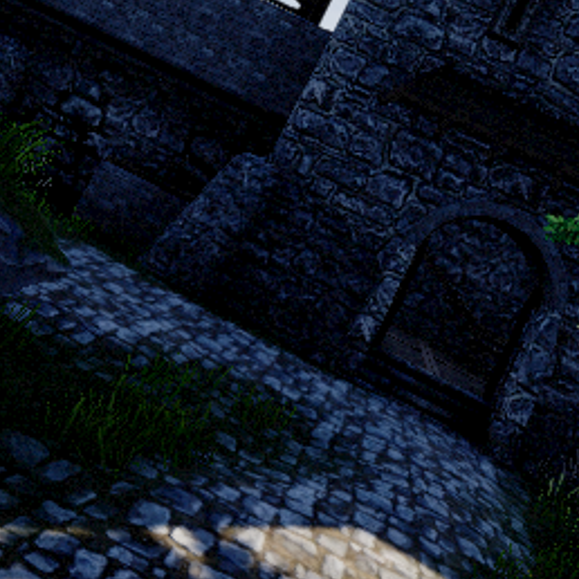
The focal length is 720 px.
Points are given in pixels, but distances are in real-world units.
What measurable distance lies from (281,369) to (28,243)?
6.42 meters

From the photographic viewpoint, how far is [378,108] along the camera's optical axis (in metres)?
14.3

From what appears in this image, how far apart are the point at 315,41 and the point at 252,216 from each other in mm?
5800

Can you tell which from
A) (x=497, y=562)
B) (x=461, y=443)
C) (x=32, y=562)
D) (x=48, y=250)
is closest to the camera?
(x=32, y=562)

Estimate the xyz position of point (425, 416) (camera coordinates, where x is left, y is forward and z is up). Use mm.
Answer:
(-2620, 14287, -2312)

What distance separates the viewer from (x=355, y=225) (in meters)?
14.5

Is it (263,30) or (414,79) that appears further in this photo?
(263,30)

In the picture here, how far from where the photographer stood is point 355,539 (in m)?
6.83

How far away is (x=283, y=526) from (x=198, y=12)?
14.8m

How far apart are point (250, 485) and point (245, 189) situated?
8291 millimetres

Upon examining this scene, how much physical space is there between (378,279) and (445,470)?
482 centimetres

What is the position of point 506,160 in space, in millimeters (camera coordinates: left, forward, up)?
(-4379, 14036, 2609)

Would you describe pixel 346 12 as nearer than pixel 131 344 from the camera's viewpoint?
No

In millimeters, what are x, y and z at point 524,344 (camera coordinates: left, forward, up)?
(-4779, 14788, -1046)

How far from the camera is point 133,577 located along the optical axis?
465cm

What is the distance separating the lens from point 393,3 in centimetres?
1412

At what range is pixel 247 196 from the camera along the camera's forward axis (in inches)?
565

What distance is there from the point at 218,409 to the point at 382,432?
2.96m

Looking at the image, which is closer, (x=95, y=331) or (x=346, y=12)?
(x=95, y=331)

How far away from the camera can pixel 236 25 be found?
17.7m

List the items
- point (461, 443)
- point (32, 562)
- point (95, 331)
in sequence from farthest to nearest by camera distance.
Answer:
point (461, 443), point (95, 331), point (32, 562)

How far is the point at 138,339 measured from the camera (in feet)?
31.6

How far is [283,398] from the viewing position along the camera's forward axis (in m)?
10.7
